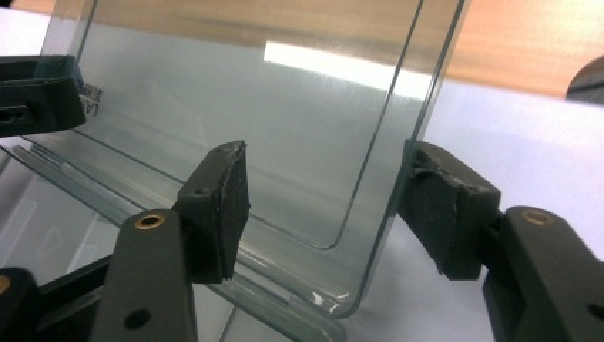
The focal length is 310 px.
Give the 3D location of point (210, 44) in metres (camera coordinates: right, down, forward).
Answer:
(-0.055, -0.076, 0.186)

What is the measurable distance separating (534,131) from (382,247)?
0.228 ft

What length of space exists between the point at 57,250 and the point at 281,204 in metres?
0.119

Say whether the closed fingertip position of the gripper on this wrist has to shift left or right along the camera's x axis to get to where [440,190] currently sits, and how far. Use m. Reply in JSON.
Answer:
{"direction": "right", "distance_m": 0.027}

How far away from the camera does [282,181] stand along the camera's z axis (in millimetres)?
141

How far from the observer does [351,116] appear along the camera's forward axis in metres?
0.139

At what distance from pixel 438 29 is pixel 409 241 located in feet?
0.347

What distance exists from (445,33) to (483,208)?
0.369 ft

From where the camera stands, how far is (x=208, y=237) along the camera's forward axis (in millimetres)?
72

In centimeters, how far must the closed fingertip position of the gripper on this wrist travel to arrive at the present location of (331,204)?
1.9

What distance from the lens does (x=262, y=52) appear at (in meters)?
0.168

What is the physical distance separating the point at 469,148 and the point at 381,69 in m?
0.052

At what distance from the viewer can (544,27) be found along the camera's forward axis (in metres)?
0.141

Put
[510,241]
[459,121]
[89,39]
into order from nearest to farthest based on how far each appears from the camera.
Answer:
[510,241], [459,121], [89,39]

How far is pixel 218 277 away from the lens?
0.251 feet

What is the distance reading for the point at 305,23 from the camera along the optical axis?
19.0cm

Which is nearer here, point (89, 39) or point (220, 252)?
point (220, 252)

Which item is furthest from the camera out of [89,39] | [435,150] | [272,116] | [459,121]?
[89,39]

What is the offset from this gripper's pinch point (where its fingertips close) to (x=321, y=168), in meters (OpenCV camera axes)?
(0.000, -0.007, 0.024)

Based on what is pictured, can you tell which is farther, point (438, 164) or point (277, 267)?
point (277, 267)

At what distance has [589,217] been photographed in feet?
0.324

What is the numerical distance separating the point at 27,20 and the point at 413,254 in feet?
1.242

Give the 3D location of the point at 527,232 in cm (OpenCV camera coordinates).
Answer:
(4.6, 1.3, 6.3)

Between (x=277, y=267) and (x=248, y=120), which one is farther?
(x=248, y=120)

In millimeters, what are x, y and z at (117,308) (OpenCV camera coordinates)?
(-29, 22, 48)

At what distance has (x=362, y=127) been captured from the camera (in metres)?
0.135

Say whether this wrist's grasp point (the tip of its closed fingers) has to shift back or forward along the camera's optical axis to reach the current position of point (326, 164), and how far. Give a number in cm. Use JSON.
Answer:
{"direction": "forward", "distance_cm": 2.3}
